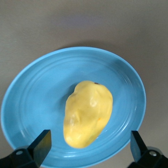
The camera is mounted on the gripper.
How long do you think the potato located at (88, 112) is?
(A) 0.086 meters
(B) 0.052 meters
(A) 0.086 meters
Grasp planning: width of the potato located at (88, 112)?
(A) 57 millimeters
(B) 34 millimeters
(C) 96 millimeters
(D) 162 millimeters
(A) 57 millimeters
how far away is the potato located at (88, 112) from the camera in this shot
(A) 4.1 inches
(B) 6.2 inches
(B) 6.2 inches
